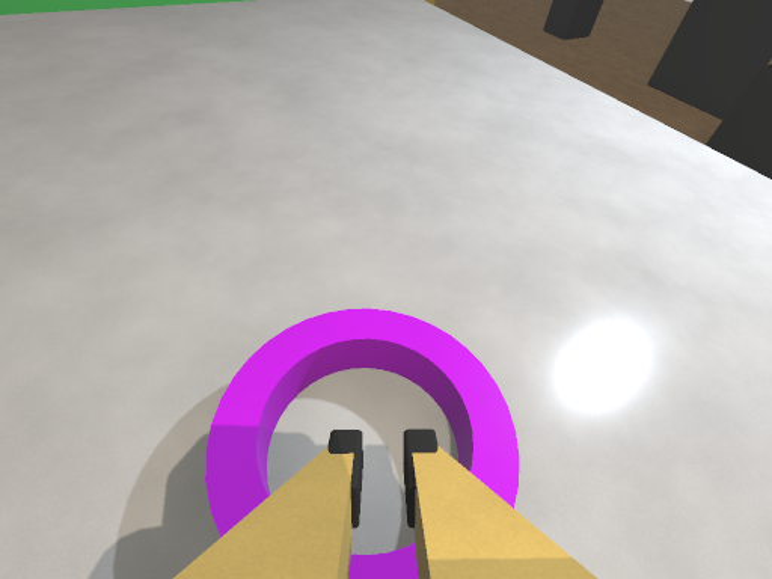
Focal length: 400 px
How far does the roll of tape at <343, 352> sit to either side of the jaws? In cm, please.
left: 1.7 centimeters
Identify whether the spot at <97, 254> is left or right of the gripper in the image.
[a] right
[b] left
[b] left
Q: in the end effector's frame, how should the end effector translate to align with the spot at <263, 493>?
[a] left: 3.8 centimeters; up: 2.4 centimeters
[b] left: 3.8 centimeters; down: 2.4 centimeters
[c] right: 3.8 centimeters; up: 2.4 centimeters
[d] right: 3.8 centimeters; down: 2.4 centimeters
[b] left: 3.8 centimeters; down: 2.4 centimeters
Forward distance along the tool axis, fingertips to the roll of tape?
[a] 27.4 centimeters
[b] 6.4 centimeters
[c] 16.9 centimeters
[d] 10.4 centimeters
[b] 6.4 centimeters
Determine the displacement, expressed in the gripper frame, that brings the fingertips to the spot at <394, 190>.
[a] right: 0.9 centimeters; down: 6.5 centimeters; forward: 19.2 centimeters
[b] right: 0.9 centimeters; up: 6.5 centimeters; forward: 19.2 centimeters
[b] right: 0.9 centimeters; up: 6.5 centimeters; forward: 19.2 centimeters
How far forward of the tool tip is the spot at <263, 493>, along the tool axis? In cm, please.
1.0 centimeters
In image space from the wrist cam, does the gripper go up or down toward the spot at <97, 254>?
[a] down
[b] up
[b] up
How much more forward travel do the fingers need to be level with the spot at <97, 254>?
[a] 6.5 centimeters
[b] 23.2 centimeters
[c] 3.4 centimeters
[d] 12.3 centimeters
[d] 12.3 centimeters
